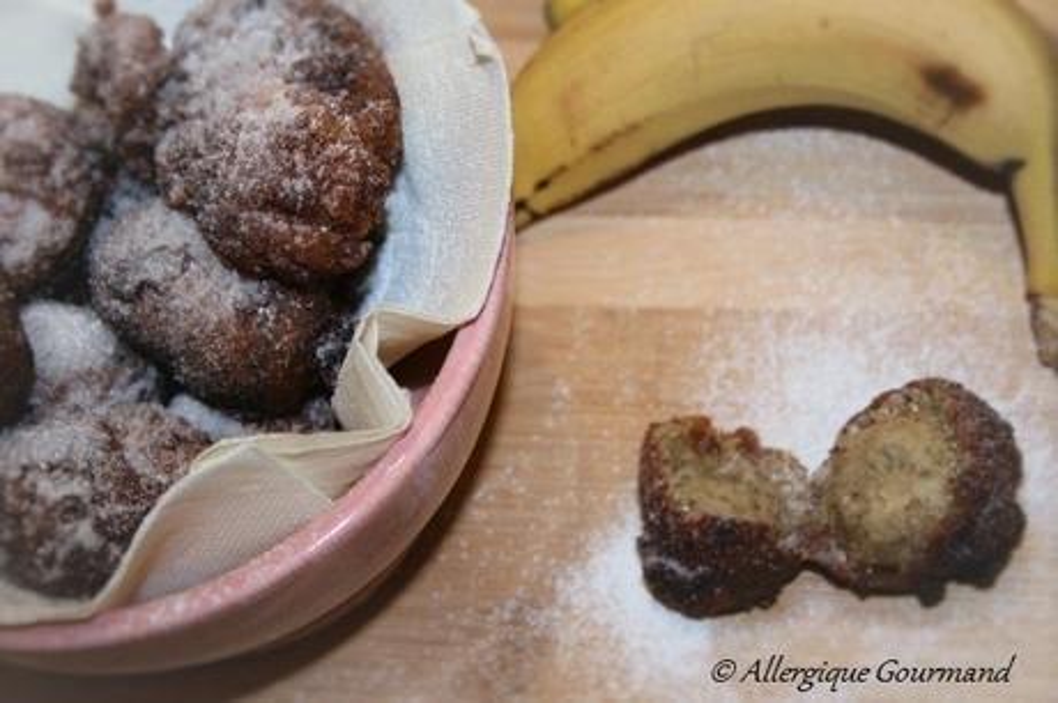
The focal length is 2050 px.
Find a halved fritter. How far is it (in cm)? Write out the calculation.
Position in the image: (921, 492)
Opposite edges: (852, 586), (985, 403)
Size in pixels = √((985 − 852)² + (586 − 403)²) = 226 px
Real size ≈ 4.8 cm
Distance from the camera = focal length × real size ÷ size in pixels = 2050 × 4.8 ÷ 226 = 43.5 cm
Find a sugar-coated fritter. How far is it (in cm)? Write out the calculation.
Position in the image: (205, 313)
Opposite edges: (93, 235), (316, 391)
Size in pixels = √((316 − 93)² + (391 − 235)²) = 272 px
Real size ≈ 5.4 cm
Distance from the camera = focal length × real size ÷ size in pixels = 2050 × 5.4 ÷ 272 = 40.7 cm
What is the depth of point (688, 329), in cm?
47.0
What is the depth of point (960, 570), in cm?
42.9
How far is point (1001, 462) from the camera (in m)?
0.432
